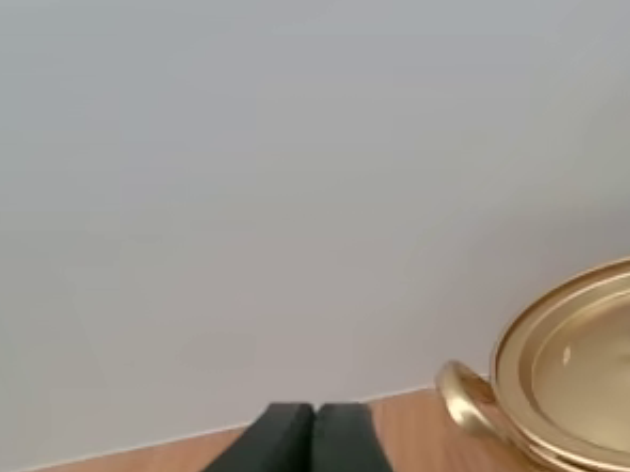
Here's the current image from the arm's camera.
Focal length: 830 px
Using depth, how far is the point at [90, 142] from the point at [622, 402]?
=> The 3D distance between the point at [90, 142] and the point at [622, 402] comes to 30.6 centimeters.
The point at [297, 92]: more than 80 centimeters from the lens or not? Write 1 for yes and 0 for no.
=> 0
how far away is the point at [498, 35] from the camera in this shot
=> From the viewpoint of this photo, the point at [498, 35] is 42.3 centimeters away.
